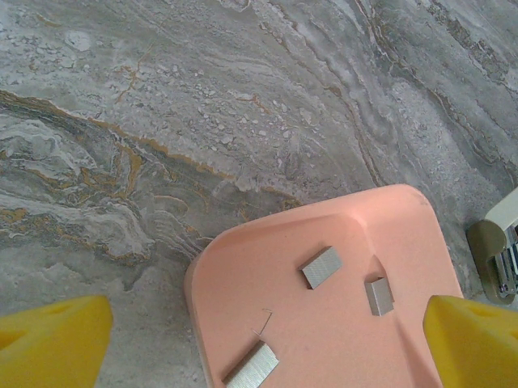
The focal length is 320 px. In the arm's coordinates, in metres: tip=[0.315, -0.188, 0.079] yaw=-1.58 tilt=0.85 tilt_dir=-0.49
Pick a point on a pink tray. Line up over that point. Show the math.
Pink tray: pixel (242, 267)
Spot straight below the gripper: (207, 304)
Offset right in the picture ~ 0.017 m
Offset up in the picture ~ 0.017 m
Picture right, in the arm's axes = (cos(yaw), sin(yaw)) = (cos(-1.58), sin(-1.58)) = (-0.009, -1.000)
Picture up, in the arm's axes = (-sin(yaw), cos(yaw)) = (1.000, -0.009)
Move = offset right * picture right + offset up * picture up = 0.017 * (-0.009, -1.000) + 0.017 * (1.000, -0.009) = (0.017, -0.017) m
New position = tip + move = (0.315, -0.188) + (0.017, -0.017) = (0.332, -0.205) m
Distance to move = sqrt(0.017**2 + (-0.017)**2) = 0.024 m
Already lined up (within 0.02 m)? 0.024 >= 0.02, so no
